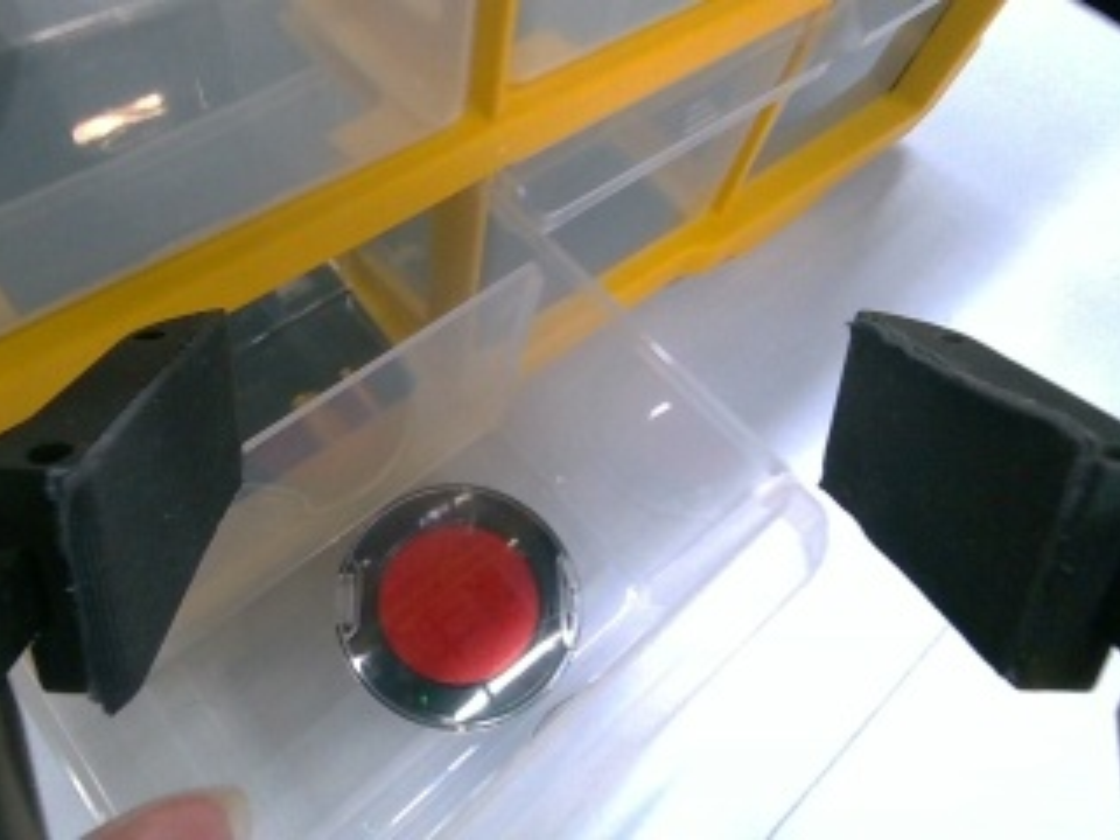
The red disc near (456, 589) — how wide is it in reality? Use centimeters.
3.9 centimeters.
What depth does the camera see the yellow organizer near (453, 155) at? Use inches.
5.8 inches.
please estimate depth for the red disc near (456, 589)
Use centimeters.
19.0 centimeters.
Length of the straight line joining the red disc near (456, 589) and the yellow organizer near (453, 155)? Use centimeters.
10.3 centimeters.
